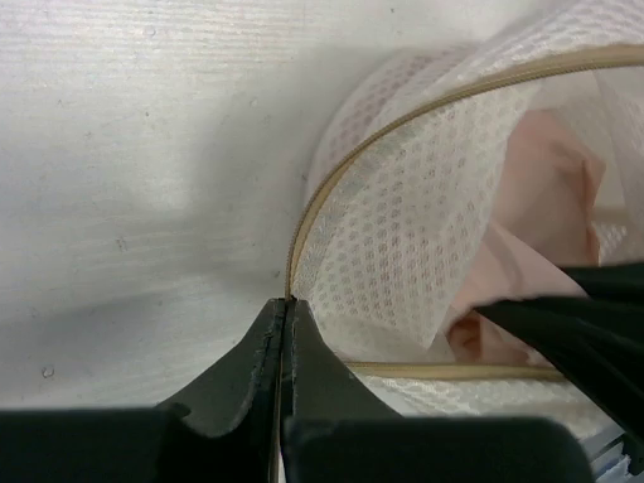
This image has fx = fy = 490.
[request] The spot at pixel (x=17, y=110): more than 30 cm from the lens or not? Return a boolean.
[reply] false
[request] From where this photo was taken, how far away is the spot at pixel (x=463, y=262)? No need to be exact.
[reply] 18 cm
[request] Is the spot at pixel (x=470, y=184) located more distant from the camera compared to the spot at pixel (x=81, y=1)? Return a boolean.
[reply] true
